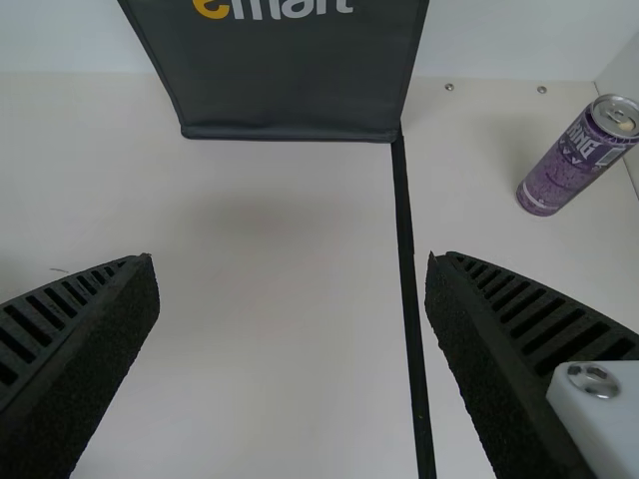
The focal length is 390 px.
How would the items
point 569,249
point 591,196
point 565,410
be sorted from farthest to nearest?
point 591,196 → point 569,249 → point 565,410

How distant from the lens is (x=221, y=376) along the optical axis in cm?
40.8

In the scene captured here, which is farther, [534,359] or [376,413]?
[376,413]

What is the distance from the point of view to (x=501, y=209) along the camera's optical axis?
49.9 cm

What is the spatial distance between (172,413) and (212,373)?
0.05 m

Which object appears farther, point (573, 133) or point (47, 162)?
point (47, 162)

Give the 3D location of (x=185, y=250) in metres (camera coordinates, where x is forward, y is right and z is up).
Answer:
(0.468, -0.161, -0.014)

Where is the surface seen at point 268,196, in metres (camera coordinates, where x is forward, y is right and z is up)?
(0.502, -0.067, 0.055)

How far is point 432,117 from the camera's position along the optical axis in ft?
1.84

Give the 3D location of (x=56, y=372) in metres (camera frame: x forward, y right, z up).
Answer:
(0.069, -0.047, -0.024)

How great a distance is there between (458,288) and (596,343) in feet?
0.10

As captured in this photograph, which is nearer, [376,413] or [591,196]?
[376,413]

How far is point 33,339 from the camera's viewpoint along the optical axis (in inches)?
2.95

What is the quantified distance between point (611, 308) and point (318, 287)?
338mm

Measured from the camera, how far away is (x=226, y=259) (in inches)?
18.24

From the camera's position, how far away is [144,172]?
1.691 feet

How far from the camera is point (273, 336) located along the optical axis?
426 mm

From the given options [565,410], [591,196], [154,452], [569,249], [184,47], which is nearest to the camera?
[565,410]

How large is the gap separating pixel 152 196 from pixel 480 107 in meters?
0.48

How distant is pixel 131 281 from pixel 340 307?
1.167 ft

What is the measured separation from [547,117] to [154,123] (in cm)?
56.5

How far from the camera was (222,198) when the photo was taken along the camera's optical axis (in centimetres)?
50.0

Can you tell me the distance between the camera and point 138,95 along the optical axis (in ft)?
1.88
